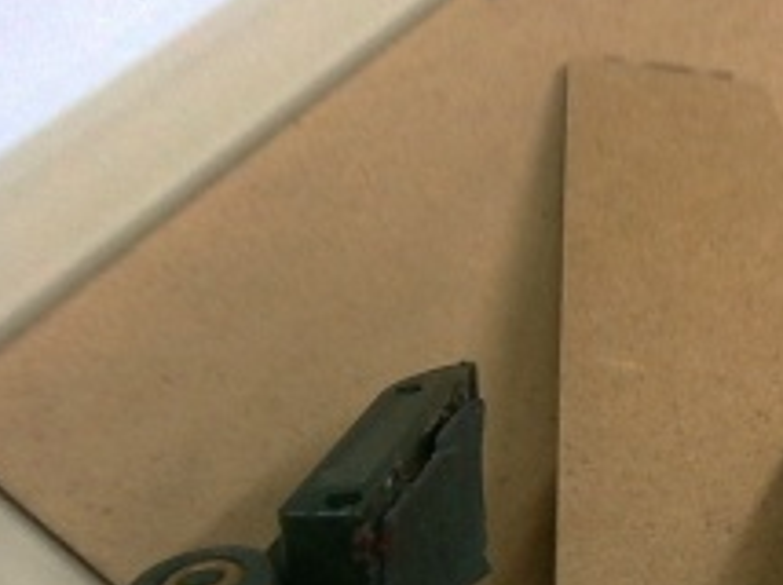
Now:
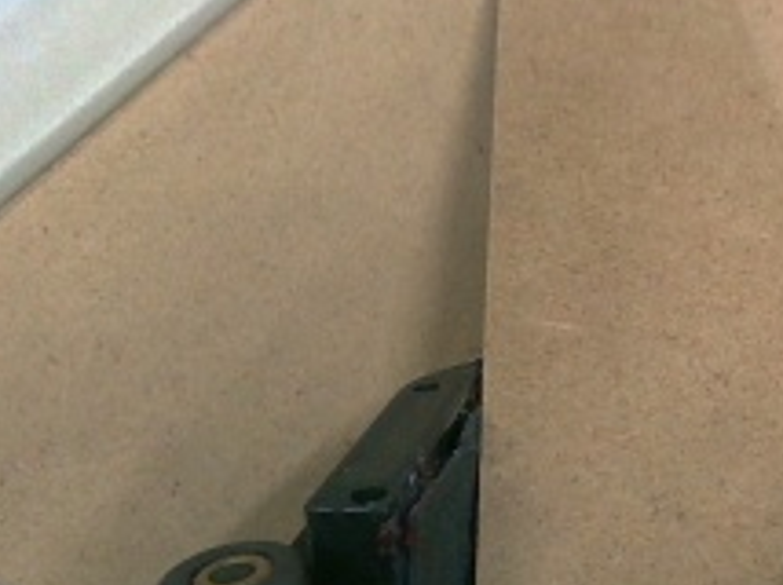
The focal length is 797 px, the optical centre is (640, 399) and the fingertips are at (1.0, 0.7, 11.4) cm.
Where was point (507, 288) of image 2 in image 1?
[579, 331]
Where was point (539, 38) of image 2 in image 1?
[603, 121]
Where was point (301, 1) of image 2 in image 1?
[395, 81]
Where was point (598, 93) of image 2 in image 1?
[653, 170]
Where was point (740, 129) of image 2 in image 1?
[776, 206]
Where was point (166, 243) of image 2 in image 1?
[269, 282]
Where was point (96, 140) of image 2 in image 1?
[215, 192]
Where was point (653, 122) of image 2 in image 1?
[701, 197]
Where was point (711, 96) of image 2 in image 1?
[750, 177]
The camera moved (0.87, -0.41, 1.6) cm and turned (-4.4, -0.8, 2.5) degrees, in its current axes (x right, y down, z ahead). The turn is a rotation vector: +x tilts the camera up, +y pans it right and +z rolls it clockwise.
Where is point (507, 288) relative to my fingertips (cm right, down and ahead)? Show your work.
In image 1: (579, 331)
Lens distortion: small
With the camera's turn undone = (579, 331) rotated by (4.4, 0.8, -2.5) degrees = (585, 271)
Disparity in x = 585 − 507 = 78 px
Pixels from centre = 585 − 640 = -55 px
Depth = (focal length × move right − pixels from centre × move ahead) / disparity = (797 × 0.87 − (-55) × 1.6) / 78 = (693.39 − (-88)) / 78 = 781.39 / 78 = 10.0 cm
Right of the camera = (x − centre x) × depth / focal length = (507 − 640) × 10.0 / 797 = -1.7 cm
Down from the camera = (y − centre y) × depth / focal length = (288 − 399) × 10.0 / 797 = -1.4 cm
From the fingertips = (right, down, depth) − fingertips = (-1.7, -1.4, 10.0) − (1.0, 0.7, 11.4) = (-2.7, -2.1, -1.4) cm
Between the fingers? no
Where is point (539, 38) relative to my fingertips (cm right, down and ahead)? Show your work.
In image 1: (603, 121)
Lens distortion: small
With the camera's turn undone = (603, 121) rotated by (4.4, 0.8, -2.5) degrees = (599, 52)
Disparity in x = 599 − 539 = 60 px
Pixels from centre = 599 − 640 = -41 px
Depth = (focal length × move right − pixels from centre × move ahead) / disparity = (797 × 0.87 − (-41) × 1.6) / 60 = (693.39 − (-65.6)) / 60 = 758.99 / 60 = 12.6 cm
Right of the camera = (x − centre x) × depth / focal length = (539 − 640) × 12.6 / 797 = -1.6 cm
Down from the camera = (y − centre y) × depth / focal length = (38 − 399) × 12.6 / 797 = -5.7 cm
From the fingertips = (right, down, depth) − fingertips = (-1.6, -5.7, 12.6) − (1.0, 0.7, 11.4) = (-2.6, -6.4, 1.2) cm
Between the fingers? no
